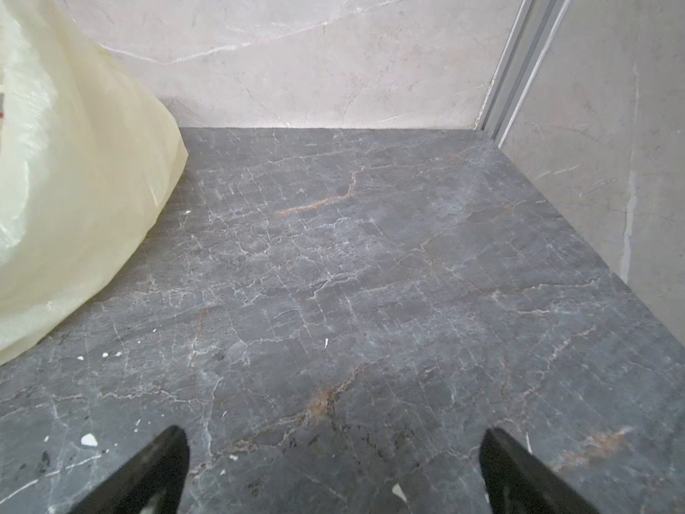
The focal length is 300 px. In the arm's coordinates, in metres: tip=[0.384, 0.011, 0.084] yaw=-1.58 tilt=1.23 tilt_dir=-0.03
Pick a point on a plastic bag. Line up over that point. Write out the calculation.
Plastic bag: pixel (49, 185)
Spot straight below the gripper: (323, 490)
Offset right in the picture ≈ -0.134 m
Offset up in the picture ≈ 0.096 m
Picture right, in the arm's axes = (cos(yaw), sin(yaw)) = (cos(-1.58), sin(-1.58)) = (-0.009, -1.000)
Picture up, in the arm's axes = (-sin(yaw), cos(yaw)) = (1.000, -0.009)
Move = offset right × picture right + offset up × picture up = -0.134 × (-0.009, -1.000) + 0.096 × (1.000, -0.009) = (0.097, 0.133) m
Goal = tip + move = (0.384, 0.011) + (0.097, 0.133) = (0.481, 0.144) m
Length of the move = √(0.097² + 0.133²) = 0.165 m
Lined up to begin with (within 0.02 m)? 0.165 ≥ 0.02, so no
